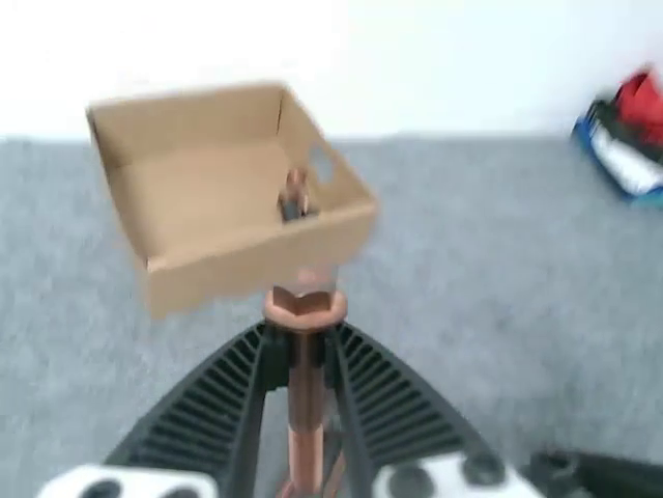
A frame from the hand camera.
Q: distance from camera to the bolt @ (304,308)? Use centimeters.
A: I'd say 12 centimeters.
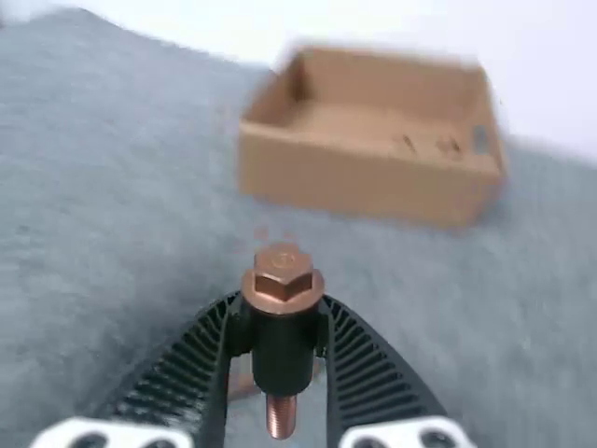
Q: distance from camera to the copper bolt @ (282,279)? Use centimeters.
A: I'd say 11 centimeters.
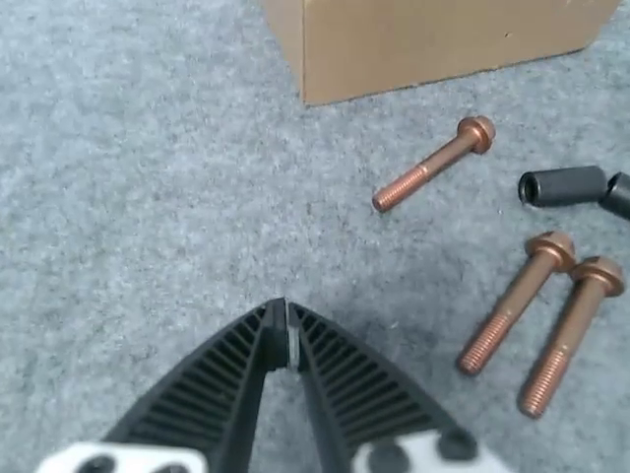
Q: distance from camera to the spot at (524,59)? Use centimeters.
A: I'd say 27 centimeters.
